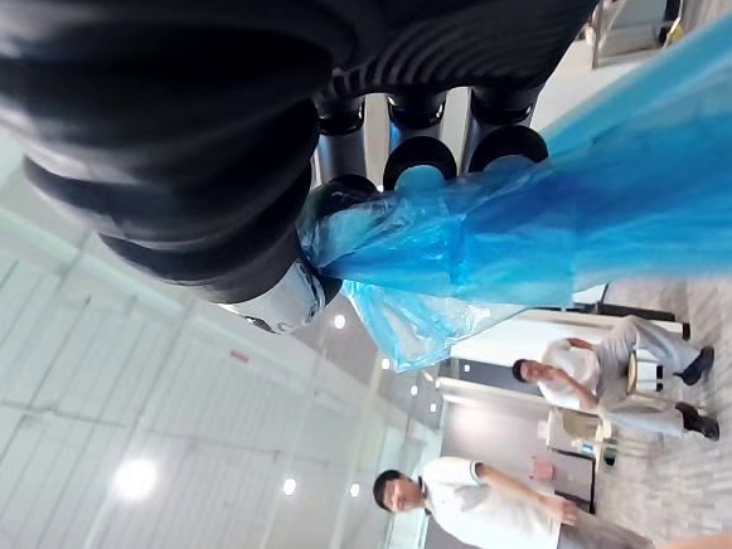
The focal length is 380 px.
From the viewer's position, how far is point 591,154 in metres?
0.098

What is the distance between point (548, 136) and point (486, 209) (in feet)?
0.146

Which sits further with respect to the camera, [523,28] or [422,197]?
[422,197]

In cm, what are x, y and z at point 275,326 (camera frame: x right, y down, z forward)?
(-3.0, 1.7, 12.2)

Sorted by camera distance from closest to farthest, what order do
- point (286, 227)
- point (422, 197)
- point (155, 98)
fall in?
point (155, 98), point (286, 227), point (422, 197)

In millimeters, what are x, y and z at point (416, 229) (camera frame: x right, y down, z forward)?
(13, -12, 101)

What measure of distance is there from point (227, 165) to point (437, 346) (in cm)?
8.7

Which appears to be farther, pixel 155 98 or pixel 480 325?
pixel 480 325

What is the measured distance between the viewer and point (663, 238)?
91 mm

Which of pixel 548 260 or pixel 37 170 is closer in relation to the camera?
pixel 37 170

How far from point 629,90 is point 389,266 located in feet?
0.286

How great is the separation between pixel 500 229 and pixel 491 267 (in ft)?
0.033

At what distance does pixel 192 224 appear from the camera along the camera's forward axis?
2.32 inches

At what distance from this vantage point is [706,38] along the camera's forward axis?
106mm

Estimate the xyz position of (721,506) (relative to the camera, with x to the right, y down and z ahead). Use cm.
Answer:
(166.3, 109.1, 182.0)

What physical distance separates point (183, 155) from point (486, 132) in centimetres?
8.0

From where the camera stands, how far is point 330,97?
0.281ft

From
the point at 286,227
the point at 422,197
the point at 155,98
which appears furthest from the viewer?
the point at 422,197

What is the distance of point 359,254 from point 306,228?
1.7 centimetres

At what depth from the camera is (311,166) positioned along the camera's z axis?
0.088m

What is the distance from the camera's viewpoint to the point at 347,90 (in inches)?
2.67

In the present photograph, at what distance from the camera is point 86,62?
1.57 inches

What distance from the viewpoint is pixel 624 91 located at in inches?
4.61
